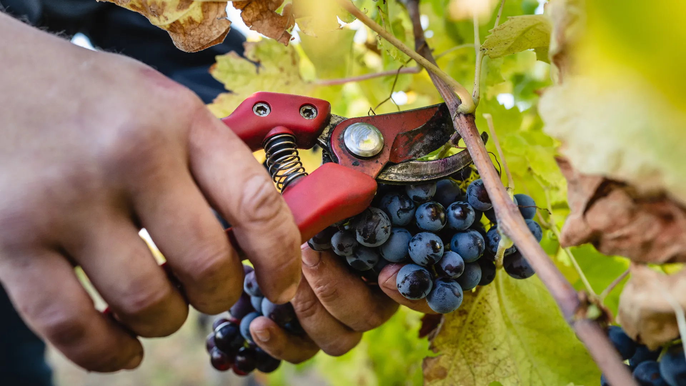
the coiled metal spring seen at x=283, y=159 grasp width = 0.6 inches
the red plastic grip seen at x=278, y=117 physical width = 1.0 inches
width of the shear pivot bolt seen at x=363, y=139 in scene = 0.7 inches
